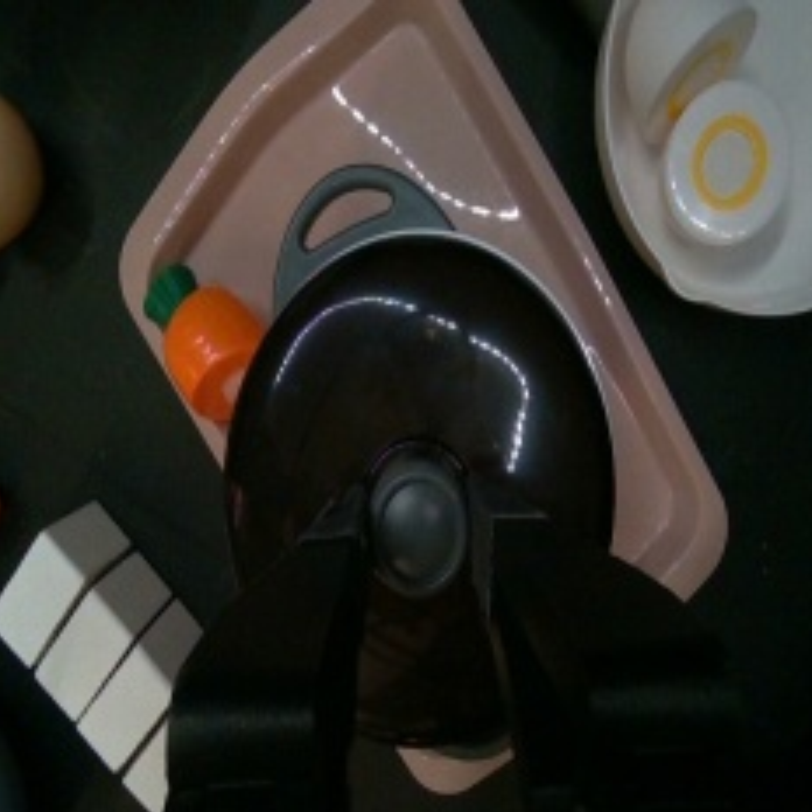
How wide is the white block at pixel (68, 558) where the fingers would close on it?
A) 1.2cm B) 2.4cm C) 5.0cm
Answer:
B
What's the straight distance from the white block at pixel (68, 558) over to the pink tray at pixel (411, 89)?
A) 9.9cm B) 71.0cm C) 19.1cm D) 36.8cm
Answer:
C
